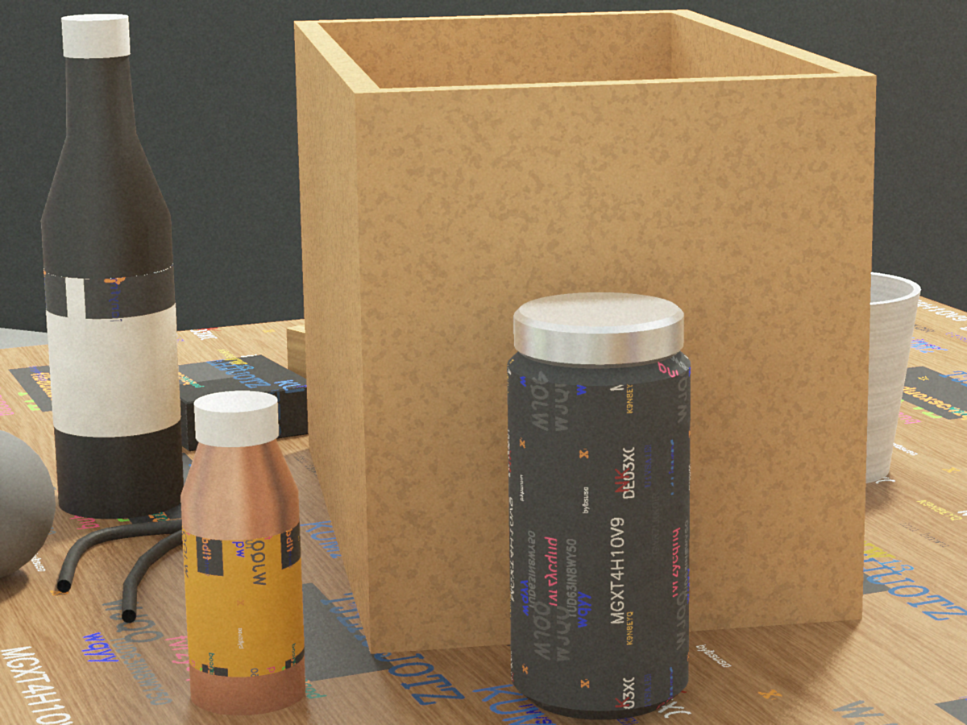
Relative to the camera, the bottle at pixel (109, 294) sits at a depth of 1038 mm.
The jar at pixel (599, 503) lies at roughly 795 mm from the camera.
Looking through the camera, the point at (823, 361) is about 889 mm away.
